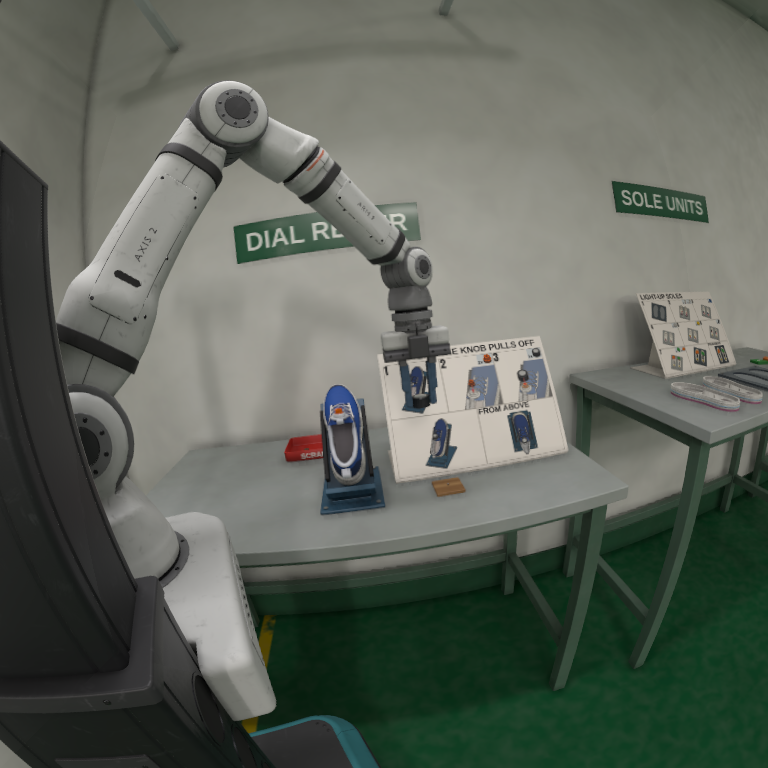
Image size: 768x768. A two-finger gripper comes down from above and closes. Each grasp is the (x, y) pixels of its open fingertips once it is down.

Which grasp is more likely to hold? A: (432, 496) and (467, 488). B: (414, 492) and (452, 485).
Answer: A

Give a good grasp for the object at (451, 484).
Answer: [[428, 491], [466, 484]]

